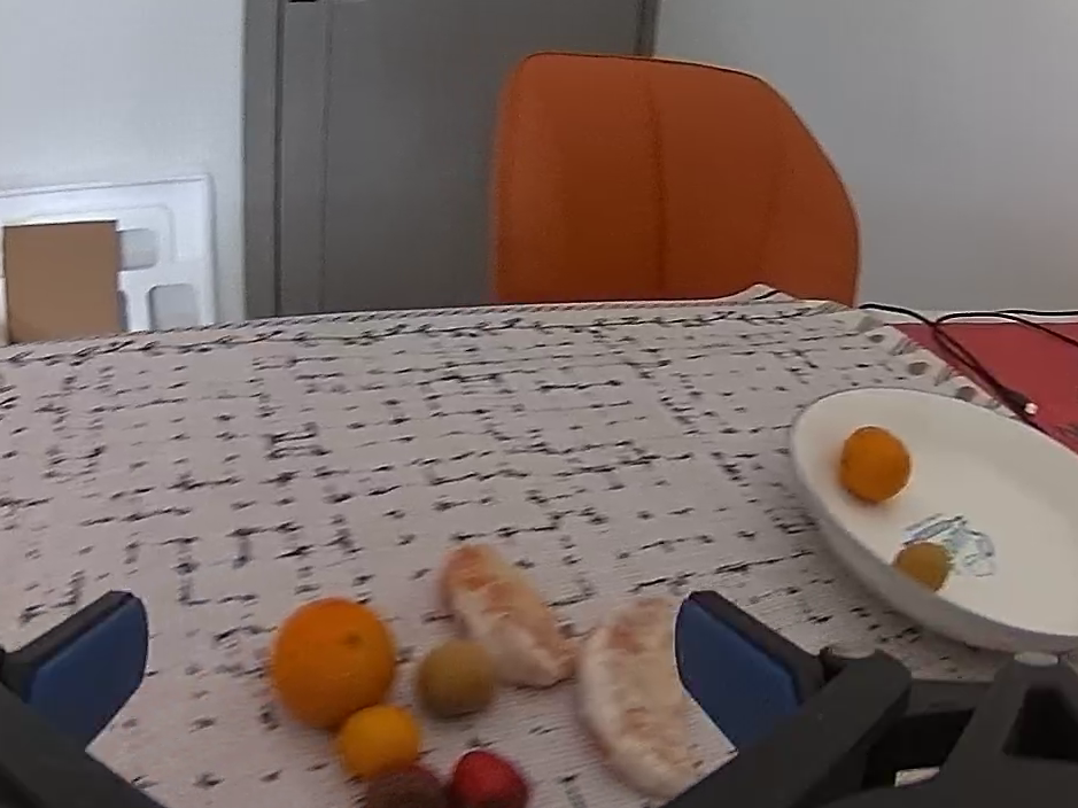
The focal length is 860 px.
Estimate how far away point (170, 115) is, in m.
1.574
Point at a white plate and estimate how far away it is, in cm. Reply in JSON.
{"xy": [989, 620], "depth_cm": 26.1}
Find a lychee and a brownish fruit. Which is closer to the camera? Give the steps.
Lychee: pixel (403, 798), depth ~ 22.0 cm
Brownish fruit: pixel (457, 680), depth ~ 26.6 cm
Depths: 22.0 < 26.6
Answer: lychee
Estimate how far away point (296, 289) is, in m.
1.798
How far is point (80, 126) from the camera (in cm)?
153.6
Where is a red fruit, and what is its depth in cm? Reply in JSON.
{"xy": [489, 786], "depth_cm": 22.5}
